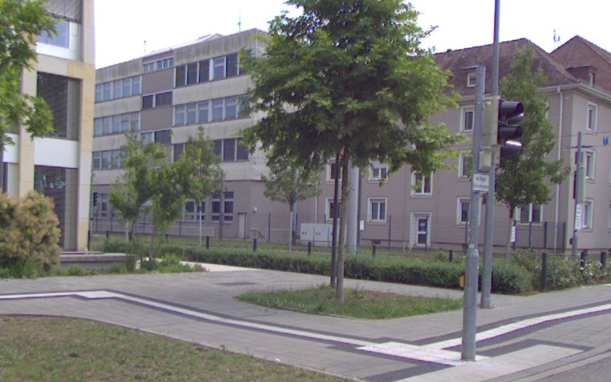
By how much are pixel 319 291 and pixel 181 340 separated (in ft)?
23.4

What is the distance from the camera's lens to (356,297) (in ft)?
46.6

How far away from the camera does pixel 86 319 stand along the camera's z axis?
9.91m

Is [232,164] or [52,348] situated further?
[232,164]

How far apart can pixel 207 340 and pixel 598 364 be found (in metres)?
4.69

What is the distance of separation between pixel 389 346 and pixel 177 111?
206 feet

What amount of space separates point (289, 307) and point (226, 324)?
2752 millimetres

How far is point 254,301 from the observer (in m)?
13.8

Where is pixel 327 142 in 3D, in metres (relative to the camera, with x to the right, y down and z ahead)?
(0.42, -0.95, 14.66)

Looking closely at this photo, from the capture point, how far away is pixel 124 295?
1318cm

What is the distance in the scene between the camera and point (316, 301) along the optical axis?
44.9ft

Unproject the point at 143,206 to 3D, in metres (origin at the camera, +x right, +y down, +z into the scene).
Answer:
(-4.90, 0.44, 20.69)

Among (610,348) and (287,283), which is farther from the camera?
(287,283)

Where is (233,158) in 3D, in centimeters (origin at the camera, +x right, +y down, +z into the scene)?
(-663, -285, 6321)

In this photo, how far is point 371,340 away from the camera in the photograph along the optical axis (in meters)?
9.60

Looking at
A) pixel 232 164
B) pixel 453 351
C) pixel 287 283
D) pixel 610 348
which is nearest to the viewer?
pixel 453 351

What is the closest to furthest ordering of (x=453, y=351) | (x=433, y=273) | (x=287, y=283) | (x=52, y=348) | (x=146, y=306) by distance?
(x=52, y=348) < (x=453, y=351) < (x=146, y=306) < (x=287, y=283) < (x=433, y=273)

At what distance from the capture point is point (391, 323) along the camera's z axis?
11391 mm

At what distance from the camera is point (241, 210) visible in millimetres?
62561

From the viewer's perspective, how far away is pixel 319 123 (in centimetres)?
1376

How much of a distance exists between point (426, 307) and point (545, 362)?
491cm

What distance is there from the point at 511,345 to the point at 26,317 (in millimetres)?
7008

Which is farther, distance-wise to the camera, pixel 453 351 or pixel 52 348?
pixel 453 351
